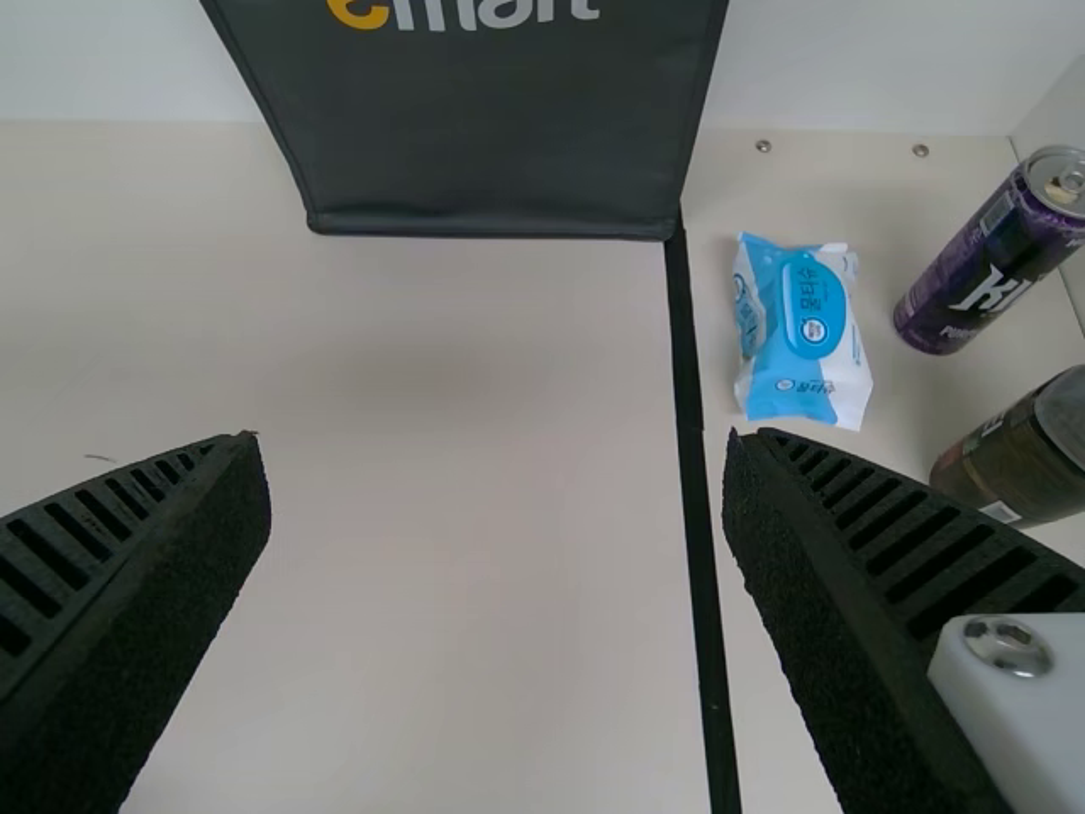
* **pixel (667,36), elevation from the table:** 17.5 centimetres
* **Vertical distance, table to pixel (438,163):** 7.3 centimetres
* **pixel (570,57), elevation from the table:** 16.0 centimetres
